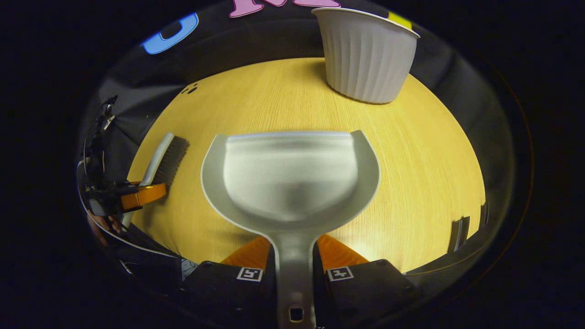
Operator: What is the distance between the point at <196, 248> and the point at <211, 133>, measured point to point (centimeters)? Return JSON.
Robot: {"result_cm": 24.3}
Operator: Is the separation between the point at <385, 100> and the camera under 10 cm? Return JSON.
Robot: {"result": false}
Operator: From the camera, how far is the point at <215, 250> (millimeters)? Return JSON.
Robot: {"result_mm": 155}
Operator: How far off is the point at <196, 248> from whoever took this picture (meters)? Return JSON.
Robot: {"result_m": 0.157}
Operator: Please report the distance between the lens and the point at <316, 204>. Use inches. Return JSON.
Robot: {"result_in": 5.9}
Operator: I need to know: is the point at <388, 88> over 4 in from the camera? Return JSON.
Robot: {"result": true}
